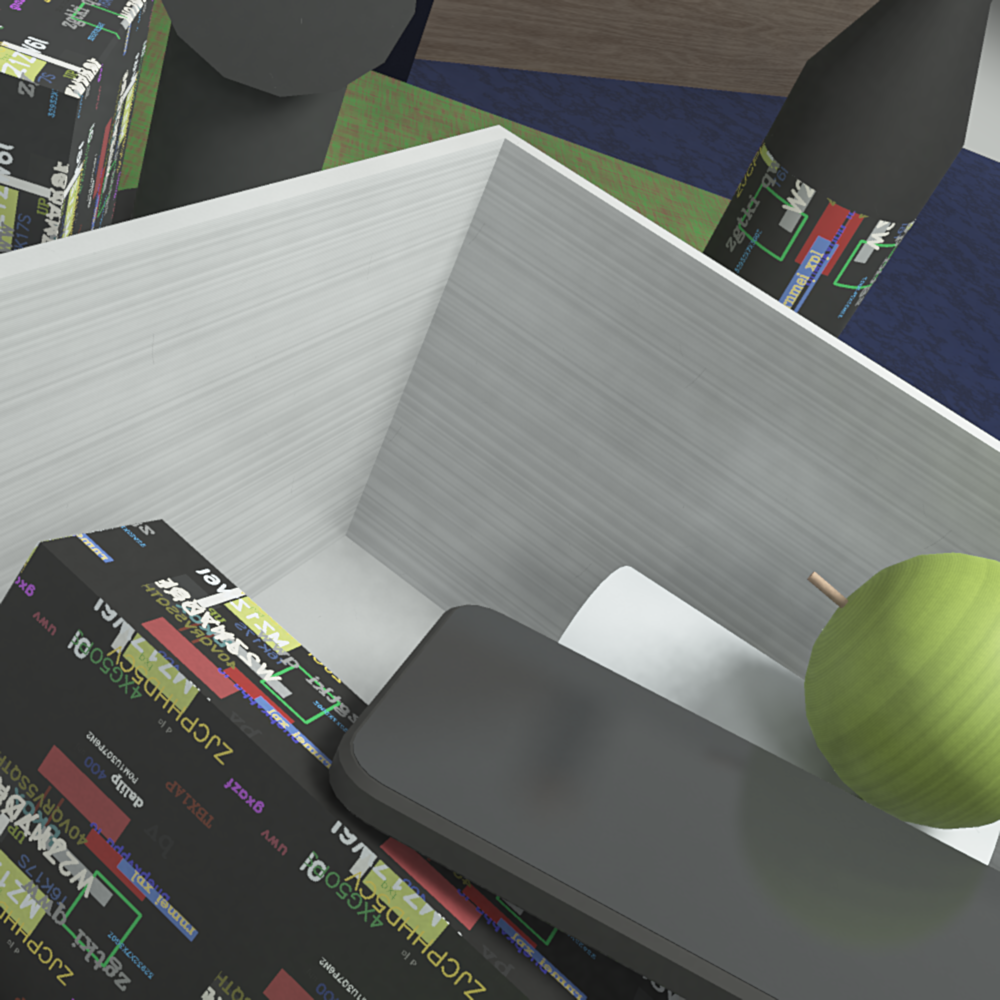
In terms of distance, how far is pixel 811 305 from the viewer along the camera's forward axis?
0.518 metres

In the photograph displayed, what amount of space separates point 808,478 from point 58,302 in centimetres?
21.3

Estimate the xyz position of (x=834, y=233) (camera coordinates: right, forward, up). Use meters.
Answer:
(0.143, 0.497, 0.114)

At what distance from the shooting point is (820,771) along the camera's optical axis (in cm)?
28.3

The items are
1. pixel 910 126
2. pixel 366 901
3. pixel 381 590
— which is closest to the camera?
pixel 366 901

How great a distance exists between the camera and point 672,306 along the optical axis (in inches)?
13.42

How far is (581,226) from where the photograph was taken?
34.5 centimetres

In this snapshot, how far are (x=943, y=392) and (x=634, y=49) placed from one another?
1650 millimetres

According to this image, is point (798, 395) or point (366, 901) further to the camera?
point (798, 395)

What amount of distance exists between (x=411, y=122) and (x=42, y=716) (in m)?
0.647

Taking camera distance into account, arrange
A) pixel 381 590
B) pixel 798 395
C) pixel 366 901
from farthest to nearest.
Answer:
1. pixel 381 590
2. pixel 798 395
3. pixel 366 901

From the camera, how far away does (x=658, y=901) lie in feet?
0.624

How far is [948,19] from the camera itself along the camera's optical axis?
459mm

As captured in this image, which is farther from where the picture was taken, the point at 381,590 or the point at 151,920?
the point at 381,590

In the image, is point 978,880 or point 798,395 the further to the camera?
point 798,395

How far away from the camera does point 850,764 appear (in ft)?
0.836

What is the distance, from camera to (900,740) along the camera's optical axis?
0.794 feet

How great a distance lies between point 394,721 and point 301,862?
0.028 metres

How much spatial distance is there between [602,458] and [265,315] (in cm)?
12.7

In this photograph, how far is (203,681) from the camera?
0.198 metres

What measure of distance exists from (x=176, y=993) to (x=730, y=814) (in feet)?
0.345

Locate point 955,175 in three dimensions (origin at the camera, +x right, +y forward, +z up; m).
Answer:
(1.795, 4.587, 1.279)

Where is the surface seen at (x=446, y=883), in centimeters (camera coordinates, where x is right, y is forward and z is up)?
(-0.9, 19.3, -6.4)
